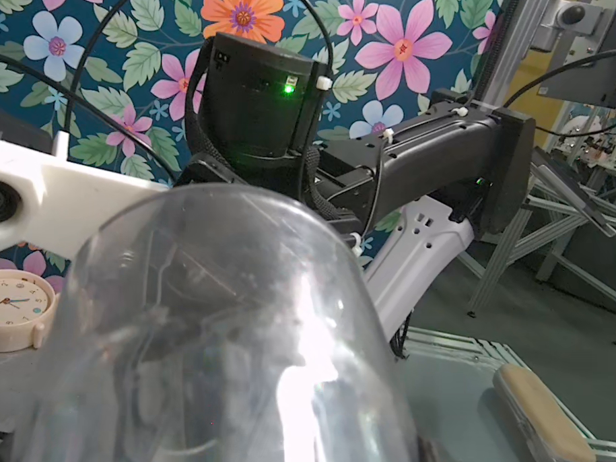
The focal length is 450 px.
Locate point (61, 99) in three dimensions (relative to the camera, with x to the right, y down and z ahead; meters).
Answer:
(-0.370, -0.184, 0.607)

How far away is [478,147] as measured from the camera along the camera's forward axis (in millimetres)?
441

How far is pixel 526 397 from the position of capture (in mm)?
799

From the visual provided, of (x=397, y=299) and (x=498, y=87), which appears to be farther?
(x=498, y=87)

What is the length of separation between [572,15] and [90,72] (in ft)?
2.29

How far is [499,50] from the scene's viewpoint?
2.375ft

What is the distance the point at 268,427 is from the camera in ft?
0.24

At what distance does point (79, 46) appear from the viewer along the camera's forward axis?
0.58m

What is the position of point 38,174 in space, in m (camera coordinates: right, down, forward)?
(-0.108, -0.021, 0.161)

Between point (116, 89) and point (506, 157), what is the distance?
0.51 m

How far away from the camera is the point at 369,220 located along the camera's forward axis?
1.148ft

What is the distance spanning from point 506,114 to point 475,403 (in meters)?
0.51

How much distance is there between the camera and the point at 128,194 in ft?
0.60

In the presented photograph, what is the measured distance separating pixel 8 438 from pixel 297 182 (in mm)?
213

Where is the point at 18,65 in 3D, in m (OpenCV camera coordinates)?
(-0.301, -0.161, 0.412)

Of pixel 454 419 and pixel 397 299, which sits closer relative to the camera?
pixel 397 299

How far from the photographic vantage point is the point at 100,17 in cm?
57.8

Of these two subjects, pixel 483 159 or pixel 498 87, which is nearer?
pixel 483 159

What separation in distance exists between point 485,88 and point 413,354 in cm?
43.5

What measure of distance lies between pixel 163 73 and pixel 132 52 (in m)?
0.05

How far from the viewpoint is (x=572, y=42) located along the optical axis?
737 millimetres
